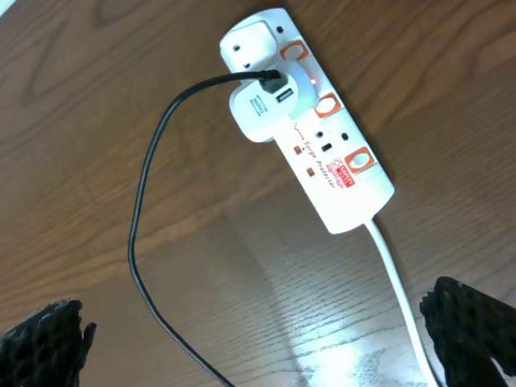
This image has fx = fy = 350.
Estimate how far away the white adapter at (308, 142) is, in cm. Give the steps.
Physical size ≈ 20.4 cm
Edge pixels: (235, 26), (360, 224)
Apparent size = √((360 - 235)² + (224 - 26)²) = 234 px
Distance = focal length · physical size / apparent size = 350 · 20.4 / 234 = 30.5 cm
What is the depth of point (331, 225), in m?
0.302
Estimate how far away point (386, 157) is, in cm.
30.9
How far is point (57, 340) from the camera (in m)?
0.084
